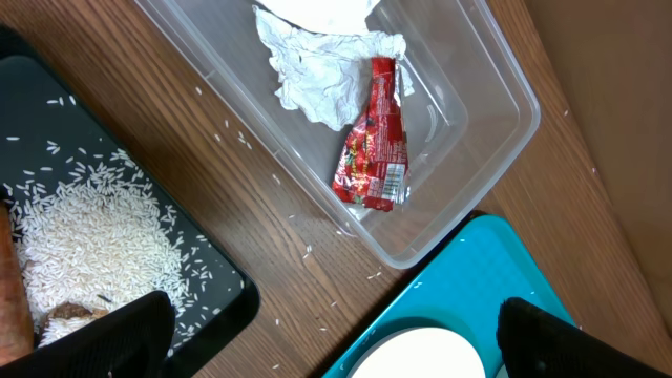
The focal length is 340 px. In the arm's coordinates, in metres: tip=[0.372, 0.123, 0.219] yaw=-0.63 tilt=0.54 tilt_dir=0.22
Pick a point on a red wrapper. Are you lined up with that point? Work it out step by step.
Red wrapper: pixel (372, 171)
Going straight down, the gripper lands at: (242, 213)
Error right in the picture ≈ 0.112 m
Error up in the picture ≈ 0.038 m
Picture right, in the arm's axes = (cos(yaw), sin(yaw)) = (cos(-0.63), sin(-0.63)) = (0.808, -0.589)
Picture up, in the arm's axes = (-sin(yaw), cos(yaw)) = (0.589, 0.808)
Move = error right × picture right + error up × picture up = 0.112 × (0.808, -0.589) + 0.038 × (0.589, 0.808) = (0.113, -0.035) m
Goal = tip + move = (0.372, 0.123) + (0.113, -0.035) = (0.485, 0.088) m
Length of the move = √(0.113² + (-0.035)²) = 0.118 m
Lined up (within 0.02 m)? 0.118 ≥ 0.02, so no
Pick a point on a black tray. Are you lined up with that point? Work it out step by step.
Black tray: pixel (38, 121)
Going straight down, the gripper lands at: (242, 213)
Error right in the picture ≈ -0.145 m
Error up in the picture ≈ 0.071 m
Picture right, in the arm's axes = (cos(yaw), sin(yaw)) = (cos(-0.63), sin(-0.63)) = (0.808, -0.589)
Picture up, in the arm's axes = (-sin(yaw), cos(yaw)) = (0.589, 0.808)
Move = error right × picture right + error up × picture up = -0.145 × (0.808, -0.589) + 0.071 × (0.589, 0.808) = (-0.075, 0.143) m
Goal = tip + move = (0.372, 0.123) + (-0.075, 0.143) = (0.297, 0.266) m
Length of the move = √((-0.075)² + 0.143²) = 0.161 m
Lined up (within 0.02 m)? 0.161 ≥ 0.02, so no
